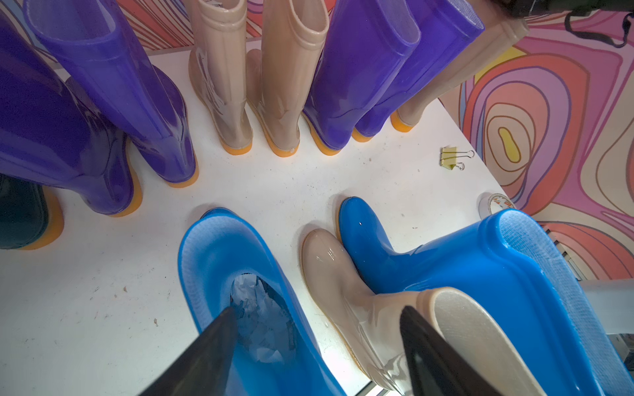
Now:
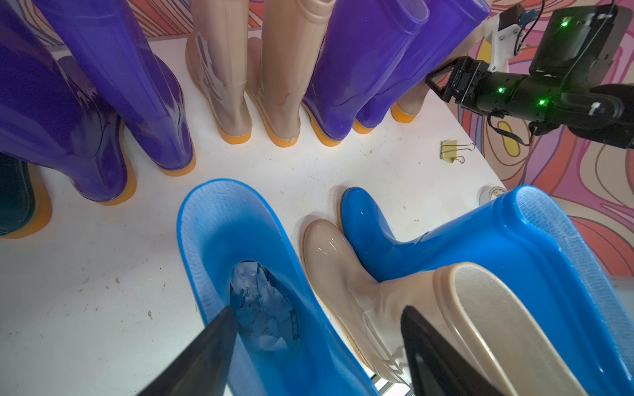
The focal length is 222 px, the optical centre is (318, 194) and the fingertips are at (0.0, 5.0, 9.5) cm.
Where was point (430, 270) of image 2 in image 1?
[417, 290]
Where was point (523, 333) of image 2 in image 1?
[502, 354]
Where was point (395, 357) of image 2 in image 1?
[387, 368]
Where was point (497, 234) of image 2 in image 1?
[481, 255]
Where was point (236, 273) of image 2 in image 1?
[236, 285]
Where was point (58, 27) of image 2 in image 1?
[69, 68]
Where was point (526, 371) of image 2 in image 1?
[505, 389]
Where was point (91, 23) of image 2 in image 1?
[99, 64]
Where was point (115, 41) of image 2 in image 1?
[120, 77]
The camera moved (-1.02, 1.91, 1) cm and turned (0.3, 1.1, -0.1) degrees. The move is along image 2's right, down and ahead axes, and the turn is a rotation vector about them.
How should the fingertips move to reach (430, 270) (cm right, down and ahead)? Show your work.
Match in image 1: (417, 290)
Lens distortion: small, but non-square pixels can throw off triangulation
Estimated depth: about 16.3 cm
Right of the camera: about 8.3 cm
Down from the camera: about 5.2 cm
Offset = (right, down, depth) - fingertips = (8.3, 5.2, 16.3) - (0.0, 5.0, 9.5) = (8.3, 0.2, 6.8) cm
Between the fingers? no
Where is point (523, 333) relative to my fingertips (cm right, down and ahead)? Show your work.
Match in image 1: (502, 354)
Lens distortion: small
Corrected for the turn = (502, 354) rotated by (-0.3, -1.1, 0.1) degrees = (495, 354)
Shift in x = 495 - 523 = -28 px
Pixels from centre = 495 - 318 = 177 px
Depth = (focal length * move right - pixels from centre * move ahead) / shift = (222 * (-1.02) - 177 * 1) / (-28) = (-226.44 - 177) / (-28) = -403.44 / (-28) = 14.4 cm
Right of the camera: about 13.4 cm
Down from the camera: about 8.5 cm
Offset = (right, down, depth) - fingertips = (13.4, 8.5, 14.4) - (0.0, 5.0, 9.5) = (13.4, 3.5, 4.9) cm
Between the fingers? no
